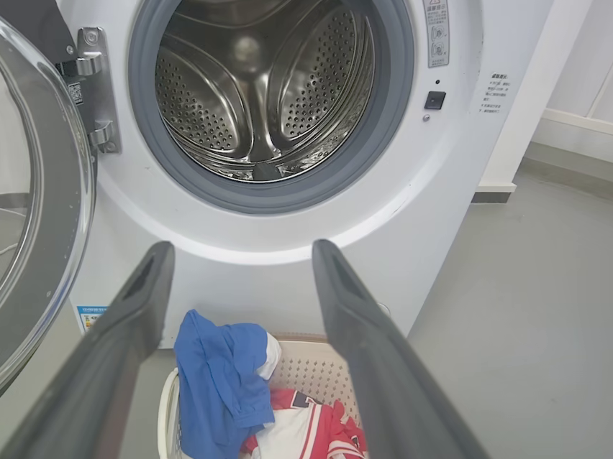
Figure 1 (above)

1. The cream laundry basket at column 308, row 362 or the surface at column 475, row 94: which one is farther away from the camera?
cream laundry basket at column 308, row 362
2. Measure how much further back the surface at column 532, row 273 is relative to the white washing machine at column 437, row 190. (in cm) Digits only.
50.4
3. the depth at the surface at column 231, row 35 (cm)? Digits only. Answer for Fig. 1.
70.9
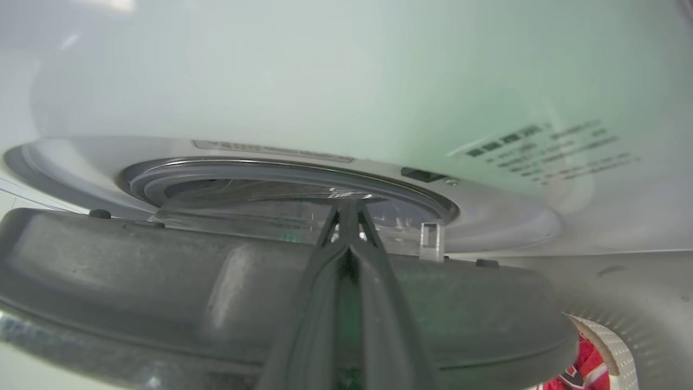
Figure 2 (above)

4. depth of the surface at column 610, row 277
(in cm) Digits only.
41.3
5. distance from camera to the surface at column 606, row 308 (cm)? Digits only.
41.2
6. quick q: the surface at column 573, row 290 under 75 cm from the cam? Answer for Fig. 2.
yes
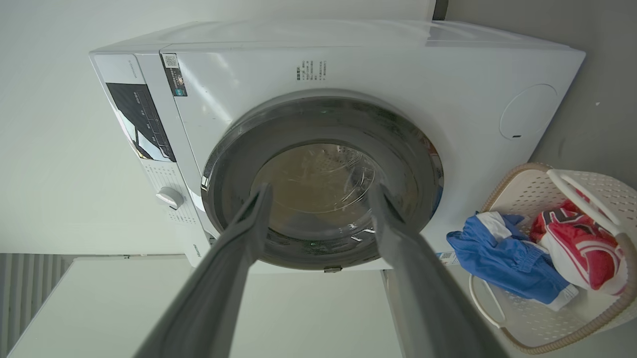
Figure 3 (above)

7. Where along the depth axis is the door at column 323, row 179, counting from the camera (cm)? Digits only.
57.4
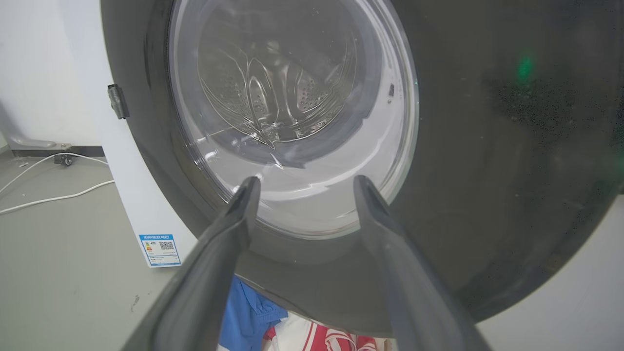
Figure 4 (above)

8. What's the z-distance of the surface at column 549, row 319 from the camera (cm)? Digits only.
59.5
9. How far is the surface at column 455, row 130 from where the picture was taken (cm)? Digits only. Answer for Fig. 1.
49.4
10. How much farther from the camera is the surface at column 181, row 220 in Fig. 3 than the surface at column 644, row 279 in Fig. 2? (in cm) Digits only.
21.4
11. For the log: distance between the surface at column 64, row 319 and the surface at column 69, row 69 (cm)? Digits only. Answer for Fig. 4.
81.4
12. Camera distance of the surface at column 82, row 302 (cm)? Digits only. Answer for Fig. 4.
51.6
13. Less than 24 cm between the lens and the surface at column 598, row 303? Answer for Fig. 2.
no
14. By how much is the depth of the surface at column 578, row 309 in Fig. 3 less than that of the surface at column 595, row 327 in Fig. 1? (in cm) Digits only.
45.0
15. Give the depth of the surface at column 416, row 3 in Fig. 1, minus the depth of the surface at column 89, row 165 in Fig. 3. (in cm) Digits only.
-100.8
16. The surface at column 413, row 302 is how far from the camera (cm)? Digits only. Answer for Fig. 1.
67.0
